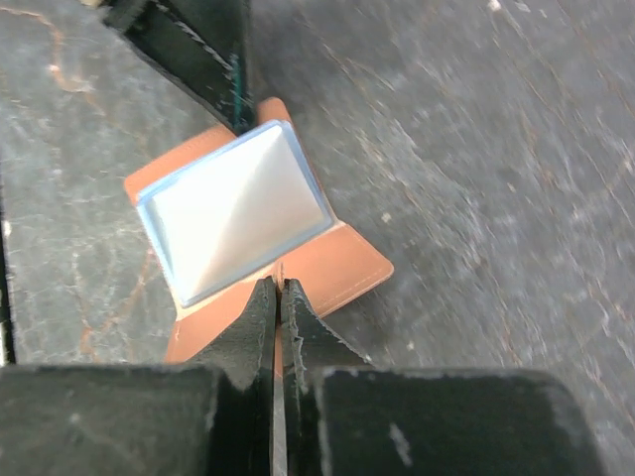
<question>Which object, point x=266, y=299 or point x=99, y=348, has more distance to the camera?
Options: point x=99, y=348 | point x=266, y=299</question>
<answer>point x=99, y=348</answer>
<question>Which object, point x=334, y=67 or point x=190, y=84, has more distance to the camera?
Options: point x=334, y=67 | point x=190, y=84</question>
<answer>point x=334, y=67</answer>
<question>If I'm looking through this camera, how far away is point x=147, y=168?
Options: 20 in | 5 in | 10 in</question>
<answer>10 in</answer>
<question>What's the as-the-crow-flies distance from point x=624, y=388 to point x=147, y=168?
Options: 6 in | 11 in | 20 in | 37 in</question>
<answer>11 in</answer>
